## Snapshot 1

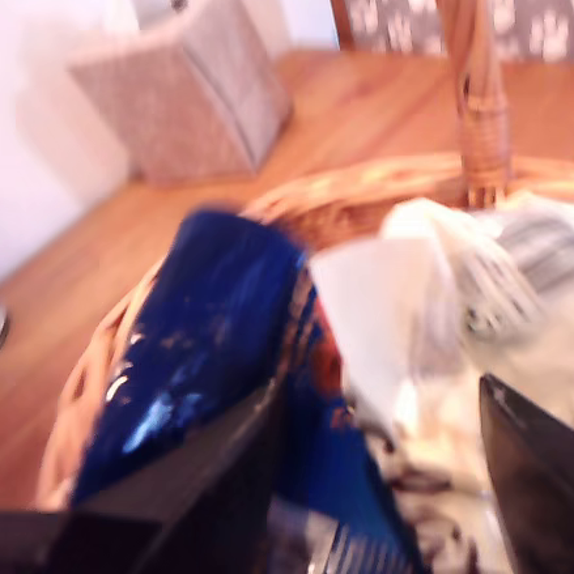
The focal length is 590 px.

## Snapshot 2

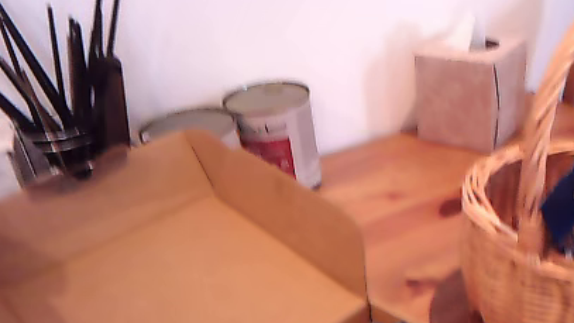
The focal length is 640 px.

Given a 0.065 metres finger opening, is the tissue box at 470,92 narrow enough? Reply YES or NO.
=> NO.
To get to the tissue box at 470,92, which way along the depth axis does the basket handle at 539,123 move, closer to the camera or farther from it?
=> farther
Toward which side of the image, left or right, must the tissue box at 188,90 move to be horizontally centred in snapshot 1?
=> right
